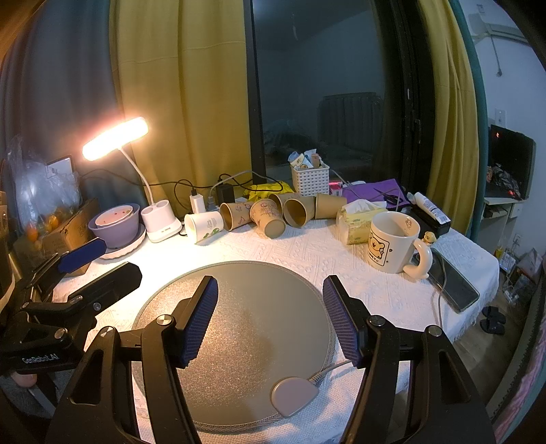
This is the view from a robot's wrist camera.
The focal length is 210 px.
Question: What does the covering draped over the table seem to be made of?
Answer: It seems to be made of fabric.

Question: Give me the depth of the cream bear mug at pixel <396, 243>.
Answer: Approximately 30.8 centimetres.

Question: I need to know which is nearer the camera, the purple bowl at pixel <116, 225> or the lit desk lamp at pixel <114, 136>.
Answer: The lit desk lamp.

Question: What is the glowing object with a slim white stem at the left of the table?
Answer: A desk lamp.

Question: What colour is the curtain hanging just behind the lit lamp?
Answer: The curtain behind the lamp is mustard yellow.

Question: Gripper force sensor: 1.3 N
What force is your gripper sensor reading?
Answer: 1.3 N

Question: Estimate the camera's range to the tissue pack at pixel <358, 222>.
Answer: Approximately 42.0 centimetres.

